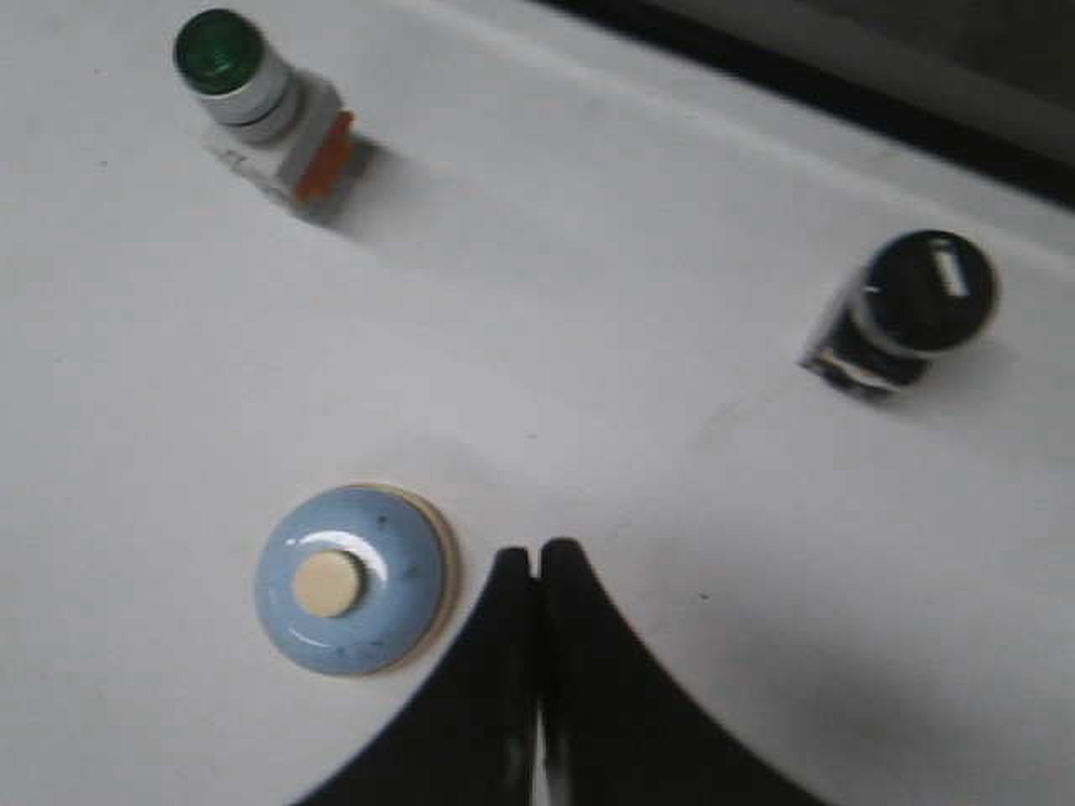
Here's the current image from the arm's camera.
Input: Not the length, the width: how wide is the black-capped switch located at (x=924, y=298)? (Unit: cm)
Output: The width across the black-capped switch located at (x=924, y=298) works out to 3.0 cm.
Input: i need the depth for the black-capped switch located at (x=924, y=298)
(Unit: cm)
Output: The black-capped switch located at (x=924, y=298) has a depth from the camera of 22.1 cm.
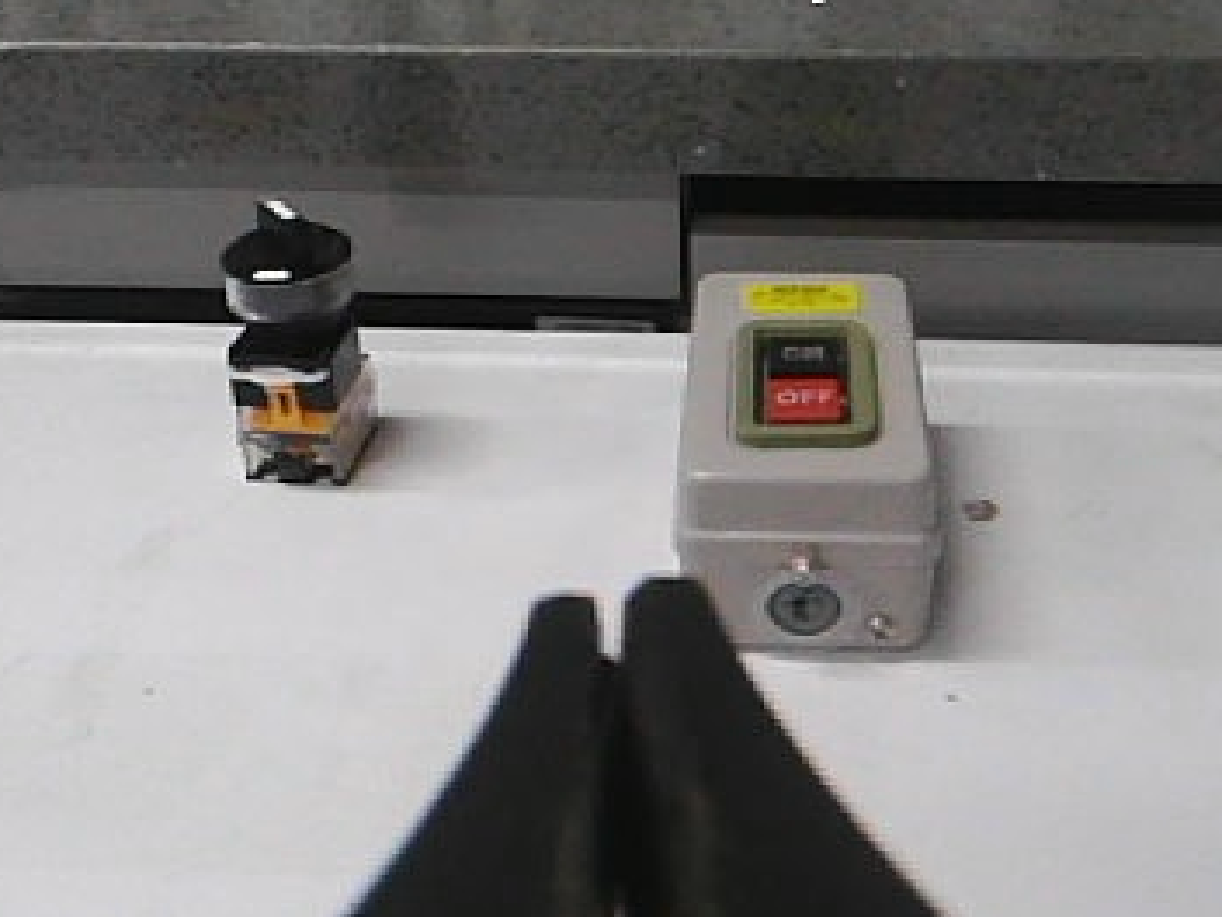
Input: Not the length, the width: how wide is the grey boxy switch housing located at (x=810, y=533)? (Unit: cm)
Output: The width across the grey boxy switch housing located at (x=810, y=533) works out to 5.5 cm.
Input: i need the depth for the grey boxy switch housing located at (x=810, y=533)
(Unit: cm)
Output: The grey boxy switch housing located at (x=810, y=533) has a depth from the camera of 37.9 cm.
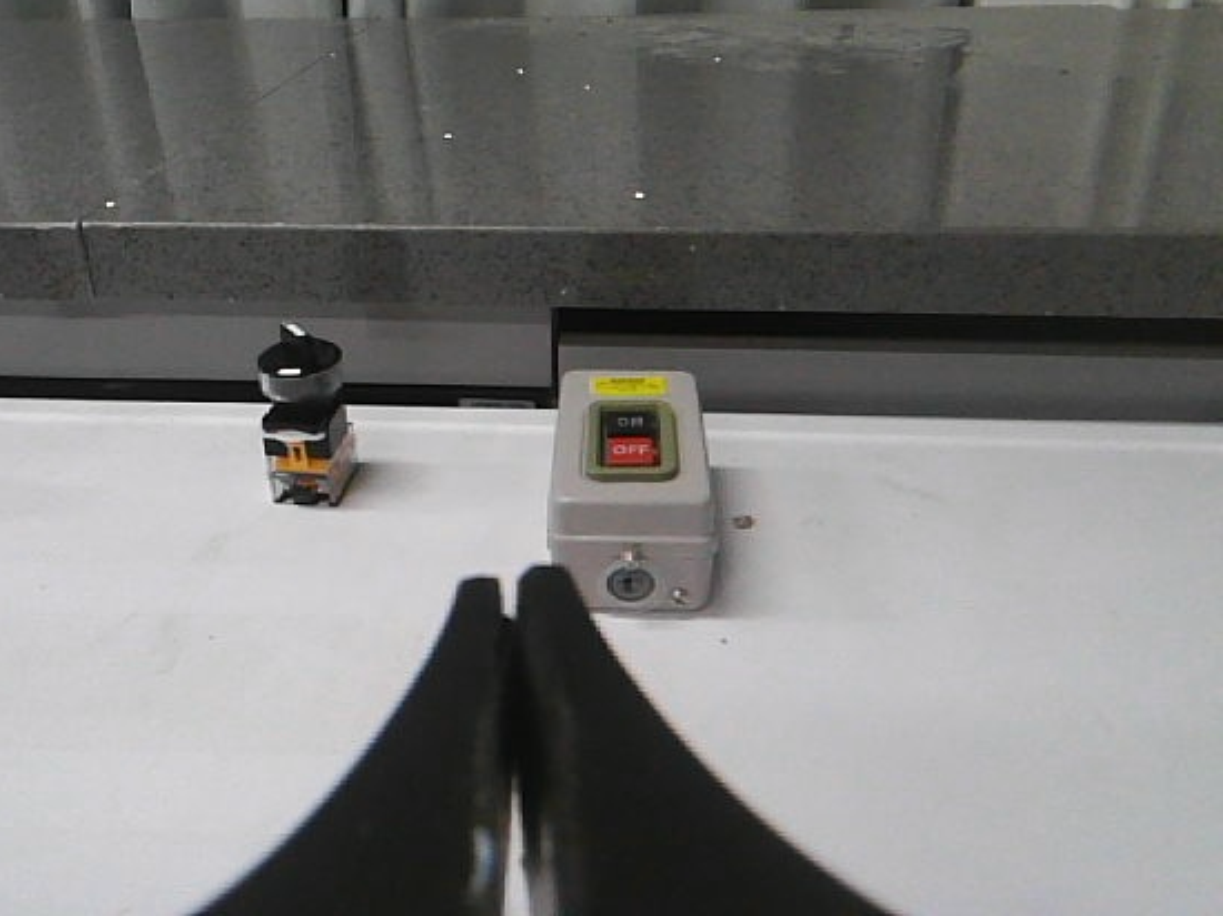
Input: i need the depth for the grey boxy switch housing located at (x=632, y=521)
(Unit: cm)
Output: The grey boxy switch housing located at (x=632, y=521) has a depth from the camera of 37.6 cm.
